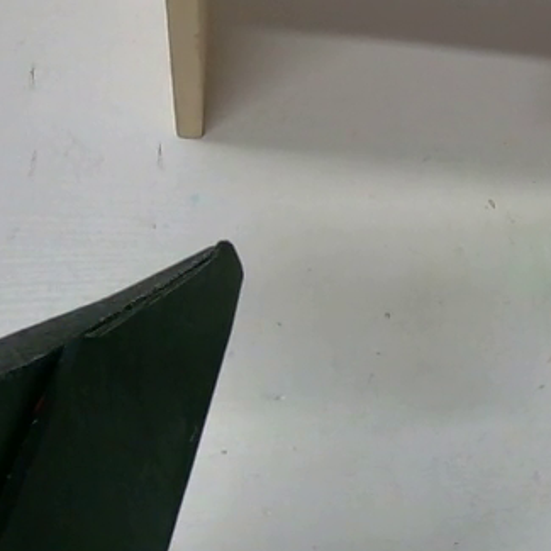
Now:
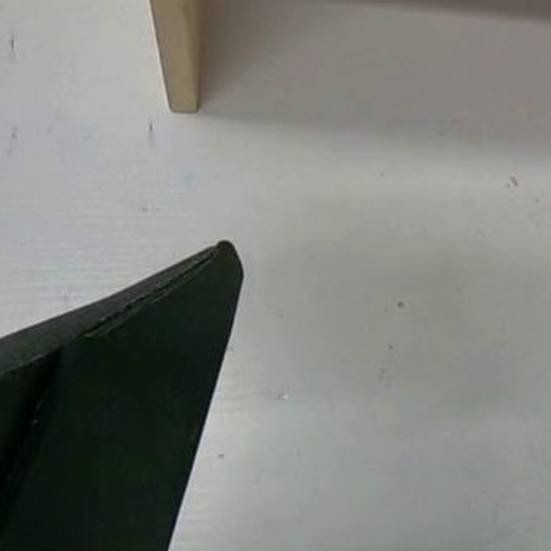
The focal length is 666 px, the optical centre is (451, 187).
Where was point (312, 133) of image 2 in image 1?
[307, 158]
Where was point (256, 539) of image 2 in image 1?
[256, 528]
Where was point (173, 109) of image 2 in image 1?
[180, 134]
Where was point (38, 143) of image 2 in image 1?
[56, 165]
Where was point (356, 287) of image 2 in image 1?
[347, 299]
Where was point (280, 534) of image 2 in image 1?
[277, 523]
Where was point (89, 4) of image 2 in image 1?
[102, 37]
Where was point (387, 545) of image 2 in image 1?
[375, 533]
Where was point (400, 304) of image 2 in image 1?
[388, 314]
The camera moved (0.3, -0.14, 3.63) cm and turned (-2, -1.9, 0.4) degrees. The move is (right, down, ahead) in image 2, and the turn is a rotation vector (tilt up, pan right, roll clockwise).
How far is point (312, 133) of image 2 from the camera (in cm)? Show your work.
Match in image 1: (307, 158)
Lens distortion: small
With the camera's turn undone = (307, 158) rotated by (2, 1.9, -0.4) degrees = (329, 136)
Parallax in x = 329 - 312 = 17 px
Pixels from centre = 329 - 451 = -122 px
Depth = (focal length * move right - pixels from centre * move ahead) / parallax = (666 * 0.3 - (-122) * 3.63) / 17 = (199.8 - (-442.86)) / 17 = 642.66 / 17 = 37.8 cm
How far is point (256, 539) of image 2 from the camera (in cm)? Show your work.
Match in image 1: (256, 528)
Lens distortion: small
With the camera's turn undone = (256, 528) rotated by (2, 1.9, -0.4) degrees = (285, 498)
Parallax in y = 498 - 539 = -41 px
Pixels from centre = 498 - 187 = 311 px
Depth = (focal length * move down - pixels from centre * move ahead) / parallax = (666 * (-0.14) - 311 * 3.63) / (-41) = (-93.24 - 1128.93) / (-41) = -1222.17 / (-41) = 29.8 cm
